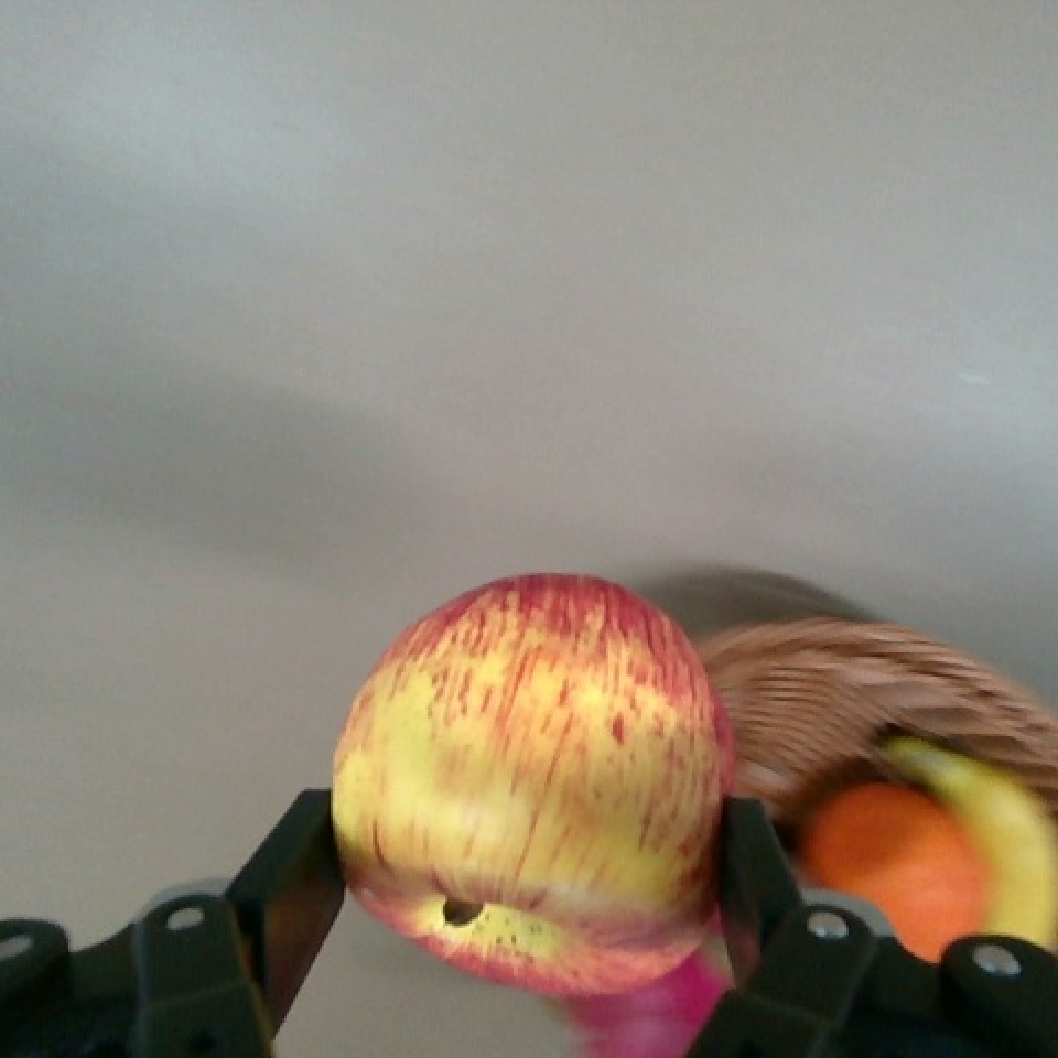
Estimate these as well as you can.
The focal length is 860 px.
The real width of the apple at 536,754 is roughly 61 mm.
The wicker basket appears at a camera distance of 365 mm.
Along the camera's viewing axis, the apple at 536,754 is 122 mm out.
